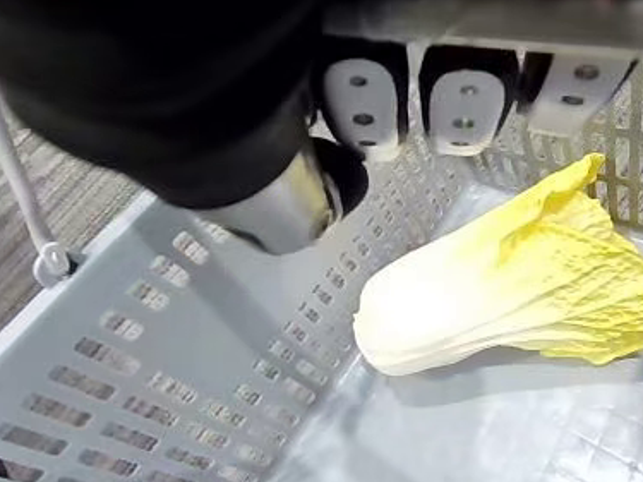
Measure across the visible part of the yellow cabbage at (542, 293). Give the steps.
Actual size ≈ 15.6 cm
Edges: (391, 374), (633, 245)
Size in the image = √((633 − 391)² + (374 − 245)²) = 274 px
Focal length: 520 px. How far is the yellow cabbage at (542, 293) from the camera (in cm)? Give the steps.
Depth = focal length × actual size ÷ size in the image = 520 × 15.6 ÷ 274 = 29.6 cm
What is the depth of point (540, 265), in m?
0.290
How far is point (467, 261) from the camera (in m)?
0.304
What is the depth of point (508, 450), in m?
0.290
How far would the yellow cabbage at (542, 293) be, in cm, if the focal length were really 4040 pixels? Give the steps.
Depth = focal length × actual size ÷ size in the image = 4040 × 15.6 ÷ 274 = 230.0 cm
